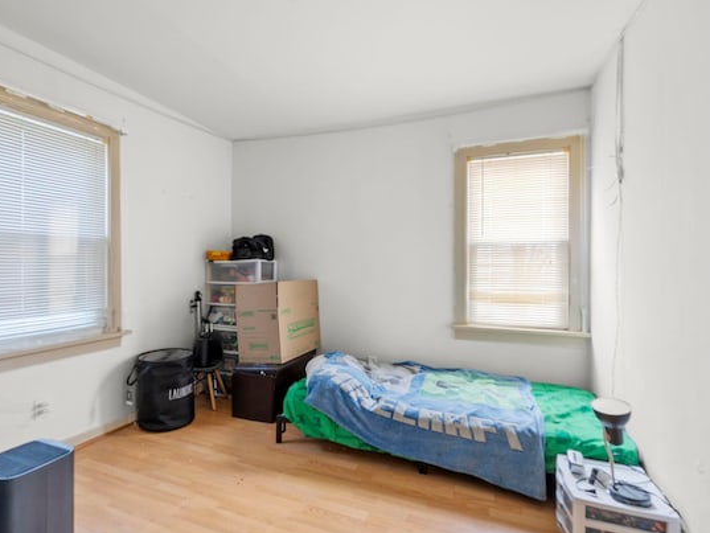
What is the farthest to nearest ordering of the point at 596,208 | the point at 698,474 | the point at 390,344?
1. the point at 390,344
2. the point at 596,208
3. the point at 698,474

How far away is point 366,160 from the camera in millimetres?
3408

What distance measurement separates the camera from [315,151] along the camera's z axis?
3.58m

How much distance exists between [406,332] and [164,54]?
9.10 ft

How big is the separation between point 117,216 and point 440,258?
2.65 metres

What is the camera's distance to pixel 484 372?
3012mm

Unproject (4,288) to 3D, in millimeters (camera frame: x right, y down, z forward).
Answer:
(-2100, 135, 1984)

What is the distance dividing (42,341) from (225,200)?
2.11 m

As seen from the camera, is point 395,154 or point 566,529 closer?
point 566,529

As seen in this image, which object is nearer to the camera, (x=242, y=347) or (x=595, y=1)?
(x=595, y=1)

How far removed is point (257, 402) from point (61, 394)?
4.44 ft

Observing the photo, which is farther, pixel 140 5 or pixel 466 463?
pixel 466 463

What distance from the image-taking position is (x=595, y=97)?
8.84 ft

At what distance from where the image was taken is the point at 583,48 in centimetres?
230

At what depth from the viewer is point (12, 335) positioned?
202 centimetres

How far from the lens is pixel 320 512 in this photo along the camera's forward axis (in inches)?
71.3

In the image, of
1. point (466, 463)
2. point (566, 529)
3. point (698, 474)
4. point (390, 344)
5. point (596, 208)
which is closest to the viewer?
point (698, 474)

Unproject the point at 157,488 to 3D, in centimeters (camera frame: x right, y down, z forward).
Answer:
(-112, 126, 193)

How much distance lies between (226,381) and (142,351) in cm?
91

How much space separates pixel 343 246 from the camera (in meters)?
3.49

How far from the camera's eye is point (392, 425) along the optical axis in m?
2.25

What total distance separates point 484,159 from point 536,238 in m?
0.77

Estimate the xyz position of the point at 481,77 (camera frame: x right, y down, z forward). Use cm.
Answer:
(88, -132, 259)
